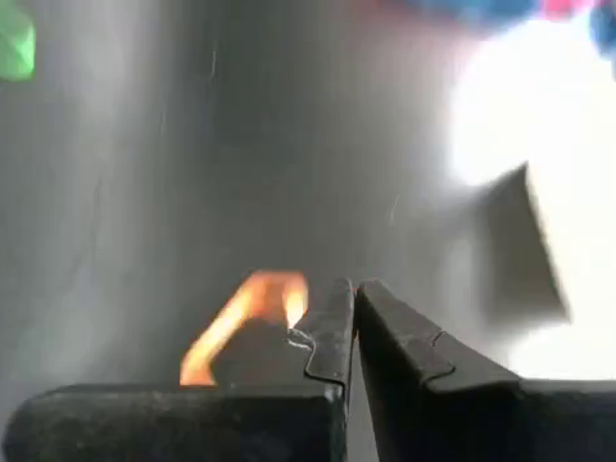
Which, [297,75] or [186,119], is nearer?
[186,119]

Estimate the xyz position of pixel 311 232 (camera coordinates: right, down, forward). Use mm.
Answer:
(2, 1, 213)

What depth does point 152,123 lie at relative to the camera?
0.203 meters

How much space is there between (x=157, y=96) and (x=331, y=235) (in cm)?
11.1

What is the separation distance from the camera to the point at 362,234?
222 mm

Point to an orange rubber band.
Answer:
[230, 321]

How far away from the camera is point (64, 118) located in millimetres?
191

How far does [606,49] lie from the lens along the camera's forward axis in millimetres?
364

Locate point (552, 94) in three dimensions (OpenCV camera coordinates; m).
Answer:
(0.191, -0.107, 0.316)

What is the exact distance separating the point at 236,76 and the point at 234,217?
3.22 inches

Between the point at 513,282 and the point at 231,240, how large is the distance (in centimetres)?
16.9

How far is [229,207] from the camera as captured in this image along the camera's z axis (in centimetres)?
20.3

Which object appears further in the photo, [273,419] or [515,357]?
[515,357]

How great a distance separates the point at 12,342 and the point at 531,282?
0.266 metres

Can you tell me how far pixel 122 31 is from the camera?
0.701ft

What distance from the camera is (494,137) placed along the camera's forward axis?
0.917ft

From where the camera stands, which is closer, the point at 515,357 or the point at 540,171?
the point at 515,357

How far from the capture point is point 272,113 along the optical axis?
8.95 inches
